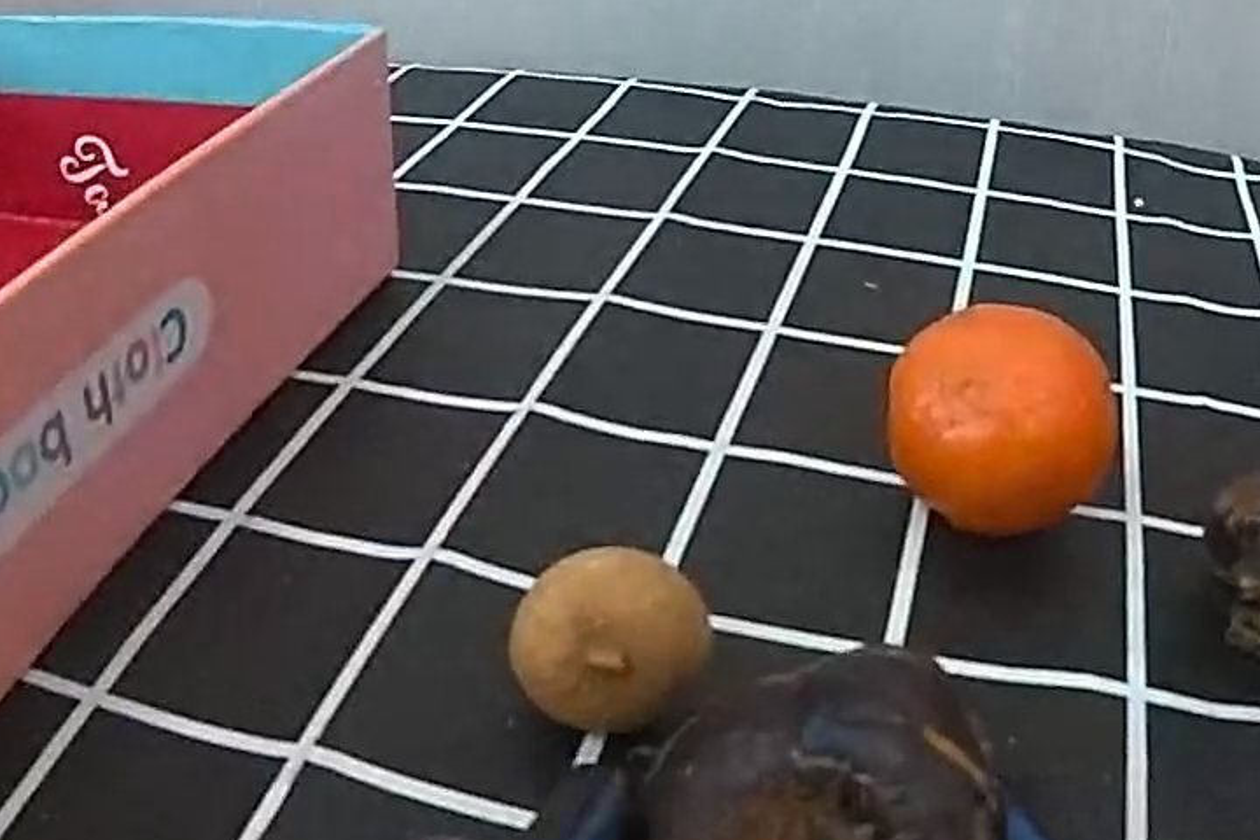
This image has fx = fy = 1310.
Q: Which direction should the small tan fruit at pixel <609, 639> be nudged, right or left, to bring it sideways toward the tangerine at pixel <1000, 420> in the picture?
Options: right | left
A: right
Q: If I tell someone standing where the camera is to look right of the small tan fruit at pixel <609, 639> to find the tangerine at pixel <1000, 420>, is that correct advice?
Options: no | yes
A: yes
